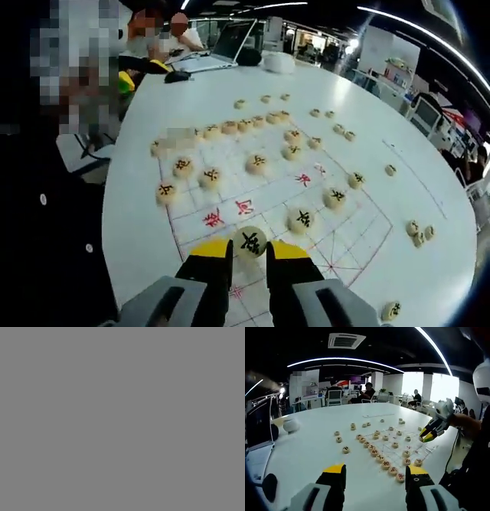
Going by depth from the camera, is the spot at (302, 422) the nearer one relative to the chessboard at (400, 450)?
No.
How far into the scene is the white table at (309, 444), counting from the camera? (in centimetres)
29.5 cm.
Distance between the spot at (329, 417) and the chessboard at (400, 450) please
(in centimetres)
55.1 cm.
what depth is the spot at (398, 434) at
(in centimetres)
39.6 cm.
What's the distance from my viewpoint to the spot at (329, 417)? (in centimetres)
62.4 cm.
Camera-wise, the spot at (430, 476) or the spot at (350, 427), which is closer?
The spot at (430, 476).
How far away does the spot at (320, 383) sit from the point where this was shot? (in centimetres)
499.0 cm.
